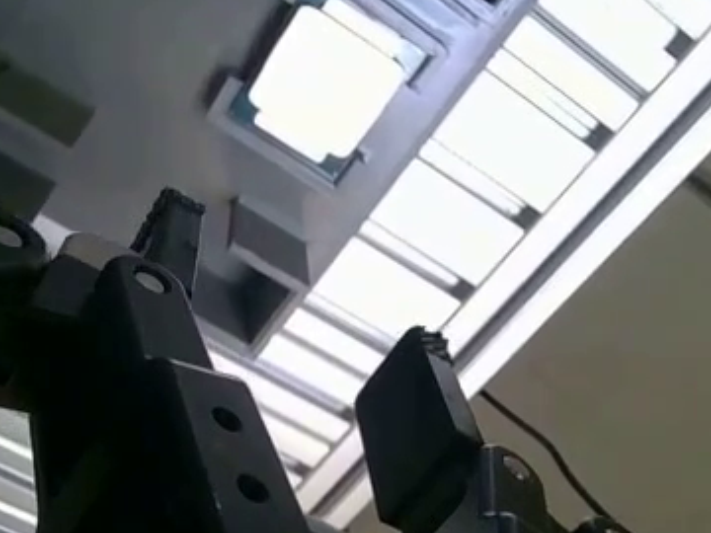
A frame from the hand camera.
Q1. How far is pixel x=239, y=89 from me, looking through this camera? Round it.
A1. Roughly 27 cm.

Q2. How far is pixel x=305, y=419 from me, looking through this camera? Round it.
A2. Roughly 36 cm.

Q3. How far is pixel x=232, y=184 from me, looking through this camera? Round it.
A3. Roughly 29 cm.

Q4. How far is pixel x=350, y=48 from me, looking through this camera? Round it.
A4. Roughly 26 cm.

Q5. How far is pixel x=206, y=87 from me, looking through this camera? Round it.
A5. Roughly 28 cm.

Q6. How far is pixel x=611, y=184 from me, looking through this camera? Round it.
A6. Roughly 32 cm.

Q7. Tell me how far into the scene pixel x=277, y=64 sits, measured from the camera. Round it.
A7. Roughly 26 cm.

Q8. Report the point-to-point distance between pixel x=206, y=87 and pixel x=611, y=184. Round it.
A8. Roughly 16 cm.

